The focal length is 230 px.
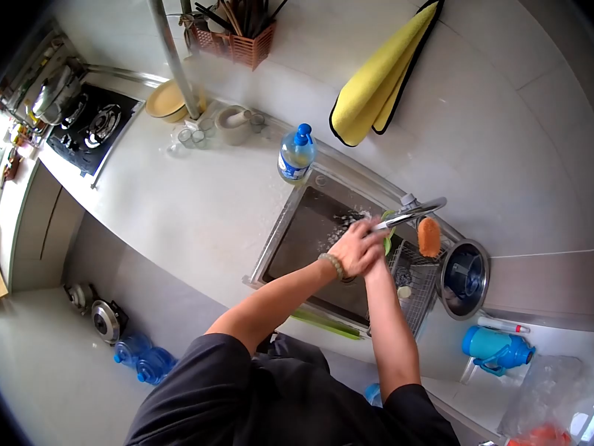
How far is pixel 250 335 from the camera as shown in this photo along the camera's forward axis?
324 mm

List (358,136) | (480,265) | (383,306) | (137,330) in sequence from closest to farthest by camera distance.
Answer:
(383,306), (358,136), (480,265), (137,330)

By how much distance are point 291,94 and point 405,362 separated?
754mm

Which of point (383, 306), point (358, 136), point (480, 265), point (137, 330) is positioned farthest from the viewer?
point (137, 330)

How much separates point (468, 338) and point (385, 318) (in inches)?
28.44

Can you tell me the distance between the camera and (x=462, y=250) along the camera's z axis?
0.755 m

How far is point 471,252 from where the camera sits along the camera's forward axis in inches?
29.39

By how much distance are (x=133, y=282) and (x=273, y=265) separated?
116.5cm

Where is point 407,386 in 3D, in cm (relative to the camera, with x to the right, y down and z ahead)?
(19.9, 29.9, 30.2)

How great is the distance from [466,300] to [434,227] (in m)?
0.394

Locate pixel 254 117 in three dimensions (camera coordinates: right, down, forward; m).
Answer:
(-0.147, -0.355, 0.707)

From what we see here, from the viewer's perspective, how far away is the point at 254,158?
0.736 metres

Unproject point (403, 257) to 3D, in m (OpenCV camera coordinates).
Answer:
(0.420, 0.134, 0.825)

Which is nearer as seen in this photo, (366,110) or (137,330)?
(366,110)

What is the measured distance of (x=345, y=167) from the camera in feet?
2.429

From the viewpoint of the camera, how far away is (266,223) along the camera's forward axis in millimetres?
709

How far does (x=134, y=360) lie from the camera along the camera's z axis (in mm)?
927

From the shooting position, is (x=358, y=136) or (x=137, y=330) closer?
(x=358, y=136)

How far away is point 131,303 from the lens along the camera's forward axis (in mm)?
1257

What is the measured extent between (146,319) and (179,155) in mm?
1183

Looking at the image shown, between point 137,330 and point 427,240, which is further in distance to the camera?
point 137,330

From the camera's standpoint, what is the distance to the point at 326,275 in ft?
1.477

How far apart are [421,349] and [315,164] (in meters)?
0.972
